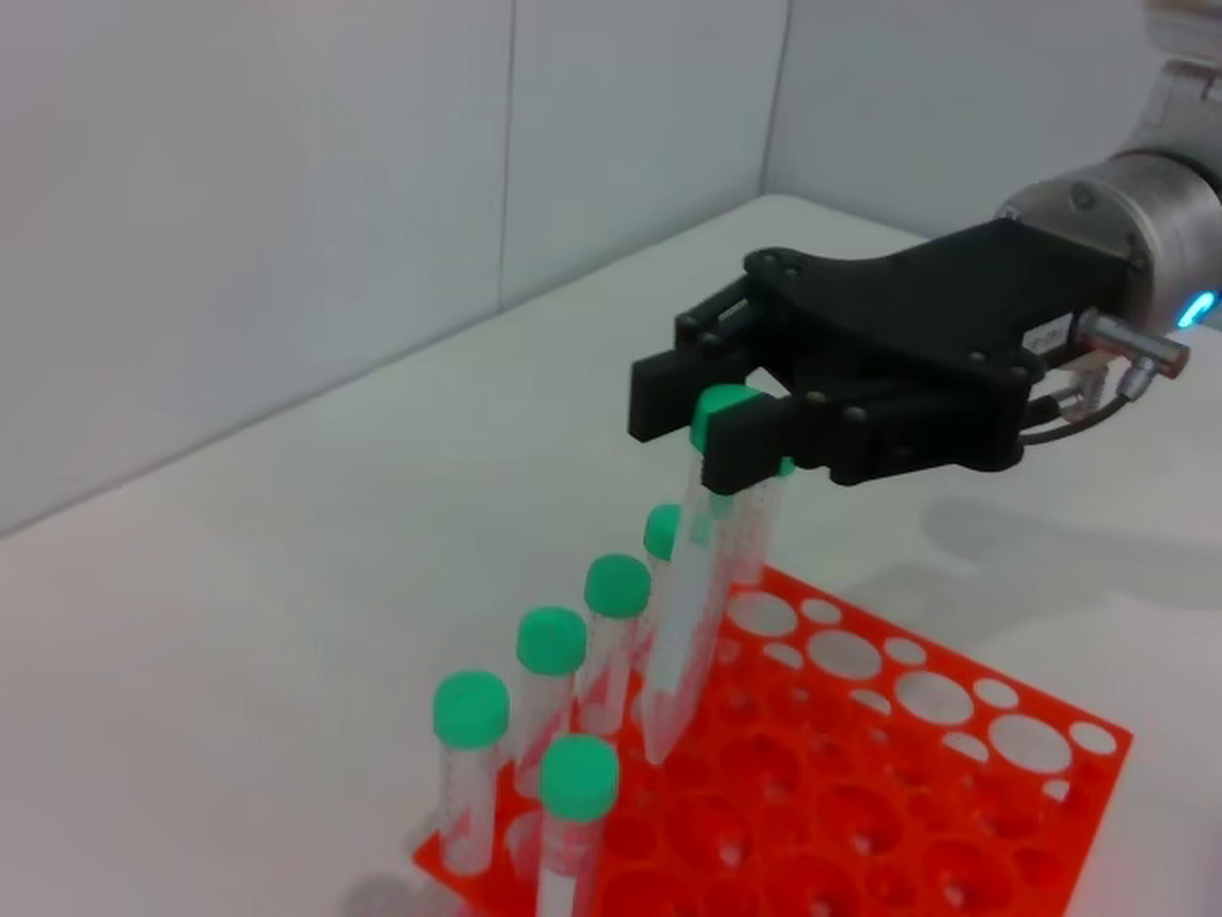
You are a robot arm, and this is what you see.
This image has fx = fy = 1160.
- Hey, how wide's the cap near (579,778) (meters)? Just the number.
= 0.020
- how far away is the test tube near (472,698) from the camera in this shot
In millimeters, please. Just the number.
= 318
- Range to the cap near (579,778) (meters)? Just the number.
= 0.300
